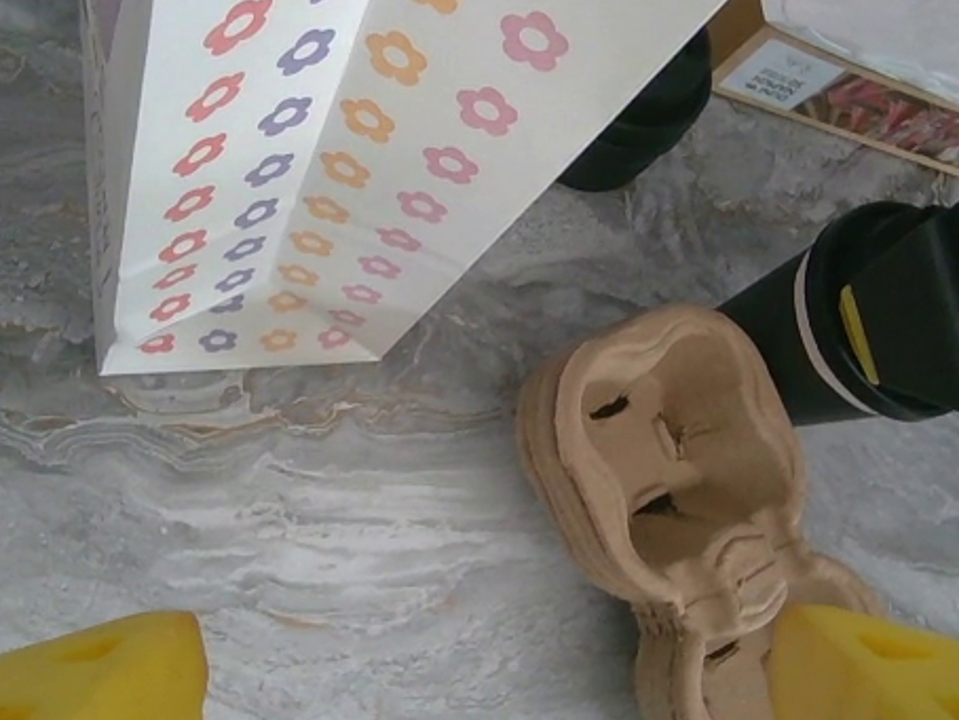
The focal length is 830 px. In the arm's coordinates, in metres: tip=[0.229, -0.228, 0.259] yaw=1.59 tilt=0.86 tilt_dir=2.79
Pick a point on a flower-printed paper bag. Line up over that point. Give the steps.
Flower-printed paper bag: at (358, 43)
Spot straight below the gripper: (228, 643)
Offset right in the picture ≈ -0.007 m, ignoring height (the point only appears right of the landing spot because of the viewpoint)
Offset up in the picture ≈ 0.124 m
Picture right, in the arm's axes = (cos(yaw), sin(yaw)) = (cos(1.59), sin(1.59)) = (-0.019, 1.000)
Picture up, in the arm's axes = (-sin(yaw), cos(yaw)) = (-1.000, -0.019)
Move = offset right * picture right + offset up * picture up = -0.007 * (-0.019, 1.000) + 0.124 * (-1.000, -0.019) = (-0.124, -0.009) m
New position = tip + move = (0.229, -0.228) + (-0.124, -0.009) = (0.105, -0.237) m
Length of the move = sqrt((-0.124)^2 + (-0.009)^2) = 0.124 m
Lined up to begin with (within 0.02 m)? 0.124 >= 0.02, so no
